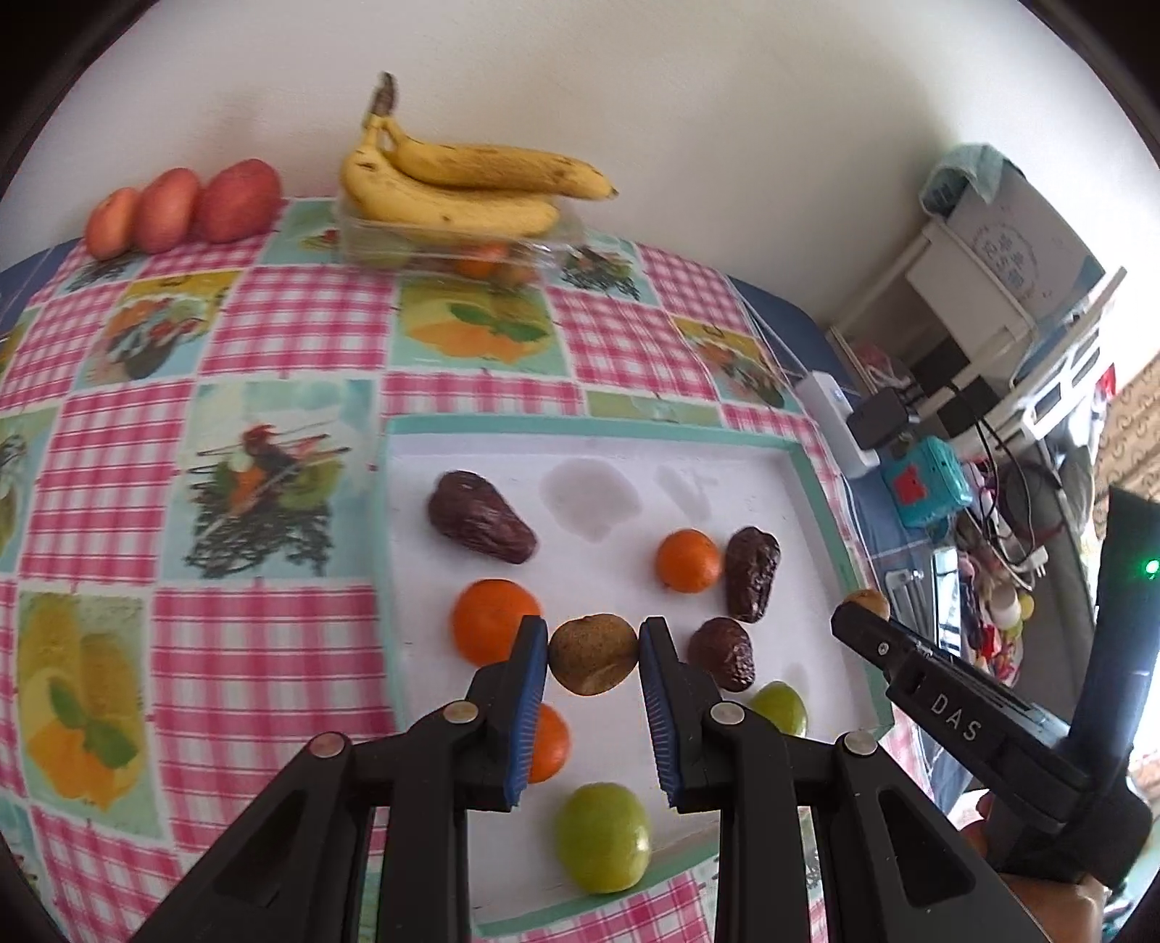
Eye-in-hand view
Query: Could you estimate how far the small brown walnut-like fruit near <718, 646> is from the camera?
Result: ~207 millimetres
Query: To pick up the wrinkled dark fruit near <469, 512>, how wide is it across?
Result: ~28 millimetres
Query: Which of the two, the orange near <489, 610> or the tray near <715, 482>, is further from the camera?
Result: the tray
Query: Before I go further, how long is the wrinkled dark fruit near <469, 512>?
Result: ~55 millimetres
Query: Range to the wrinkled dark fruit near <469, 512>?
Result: ~189 millimetres
